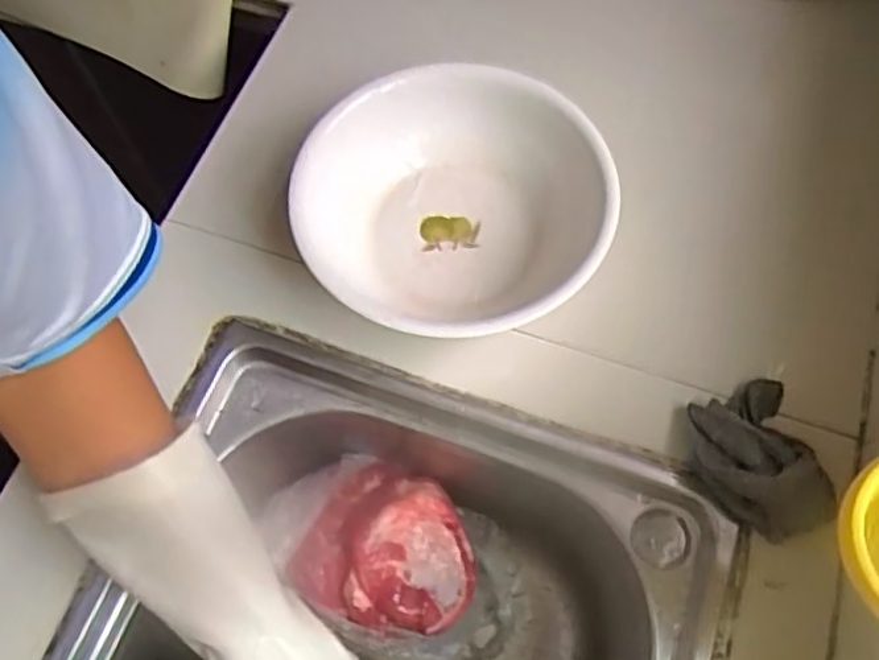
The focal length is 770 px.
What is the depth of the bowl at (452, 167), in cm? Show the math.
Edge pixels: (287, 200), (619, 200)
True size ≈ 24.1 cm
Size in the image = 619 - 287 = 332 px
Depth = focal length · true size / size in the image = 770 · 24.1 / 332 = 55.9 cm
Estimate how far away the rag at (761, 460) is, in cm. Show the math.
Edge pixels: (711, 398), (783, 541)
True size ≈ 10.5 cm
Size in the image = √((783 - 711)² + (541 - 398)²) = 160 px
Depth = focal length · true size / size in the image = 770 · 10.5 / 160 = 50.5 cm
